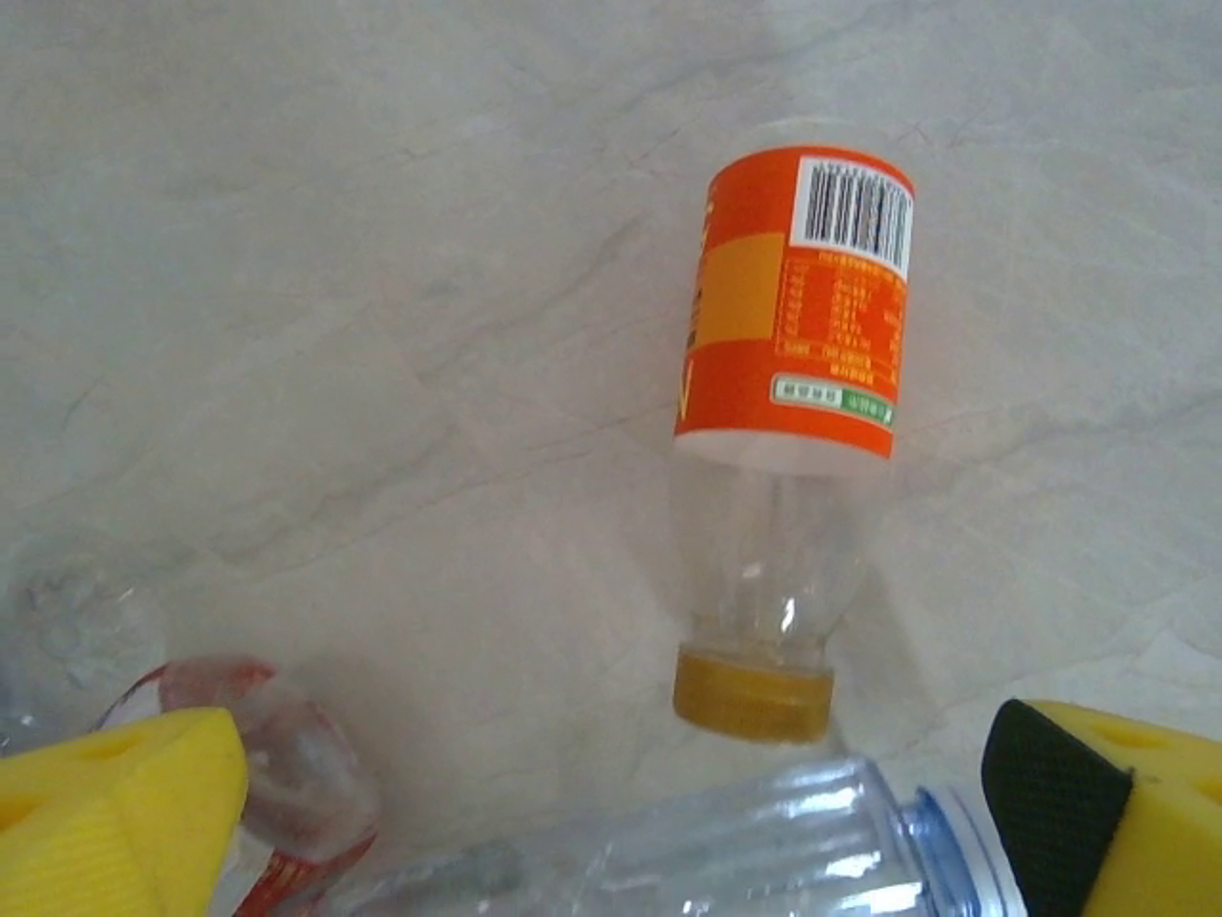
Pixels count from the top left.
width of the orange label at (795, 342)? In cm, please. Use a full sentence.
The orange label at (795, 342) has a width of 5.3 cm.
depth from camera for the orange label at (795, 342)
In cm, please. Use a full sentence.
The z-distance from the camera to the orange label at (795, 342) is 18.1 cm.
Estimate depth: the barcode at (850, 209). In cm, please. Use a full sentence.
The estimated depth of the barcode at (850, 209) from the camera is 18.6 cm.
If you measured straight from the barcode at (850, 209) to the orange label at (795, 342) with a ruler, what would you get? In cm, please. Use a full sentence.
Taking depth into account, the barcode at (850, 209) and the orange label at (795, 342) are 3.8 cm apart.
